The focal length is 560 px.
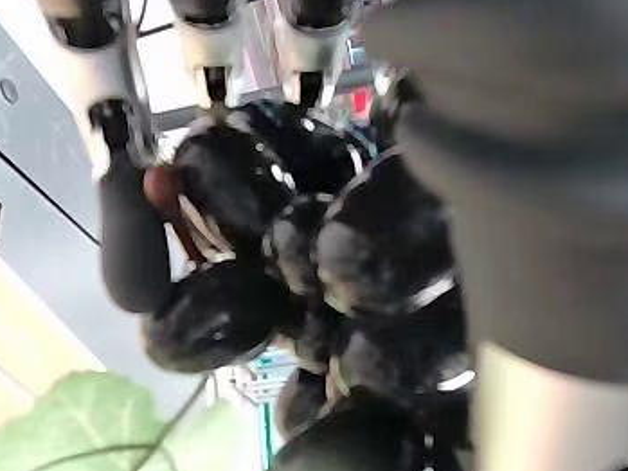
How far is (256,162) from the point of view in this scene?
129mm

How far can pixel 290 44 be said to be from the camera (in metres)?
0.123

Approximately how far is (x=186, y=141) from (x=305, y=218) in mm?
37

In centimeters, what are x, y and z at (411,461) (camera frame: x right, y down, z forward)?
(1.5, 3.3, 8.0)

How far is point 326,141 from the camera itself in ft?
0.487

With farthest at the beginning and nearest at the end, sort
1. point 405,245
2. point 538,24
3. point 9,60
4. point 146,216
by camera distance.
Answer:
point 9,60 → point 146,216 → point 405,245 → point 538,24

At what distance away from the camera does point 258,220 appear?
12.7 cm

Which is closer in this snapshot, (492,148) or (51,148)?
(492,148)

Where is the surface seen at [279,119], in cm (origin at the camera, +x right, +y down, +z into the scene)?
(-0.8, -2.7, 14.3)

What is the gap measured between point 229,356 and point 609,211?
0.097 m

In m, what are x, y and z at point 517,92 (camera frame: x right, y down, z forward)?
(0.015, -0.010, 0.044)

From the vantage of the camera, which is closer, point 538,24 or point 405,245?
point 538,24

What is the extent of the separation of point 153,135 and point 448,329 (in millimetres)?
72

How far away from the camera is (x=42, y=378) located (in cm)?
34.2

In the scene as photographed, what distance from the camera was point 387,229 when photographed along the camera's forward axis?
0.094m

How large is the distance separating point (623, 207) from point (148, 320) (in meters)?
0.102

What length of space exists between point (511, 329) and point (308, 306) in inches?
2.45

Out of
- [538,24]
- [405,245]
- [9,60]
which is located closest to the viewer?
[538,24]

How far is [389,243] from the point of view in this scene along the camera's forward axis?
0.093 metres

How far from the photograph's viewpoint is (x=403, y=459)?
8.0 cm

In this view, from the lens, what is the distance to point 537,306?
48 mm

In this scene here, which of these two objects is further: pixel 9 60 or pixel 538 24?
pixel 9 60

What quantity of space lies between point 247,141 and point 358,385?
0.065 meters
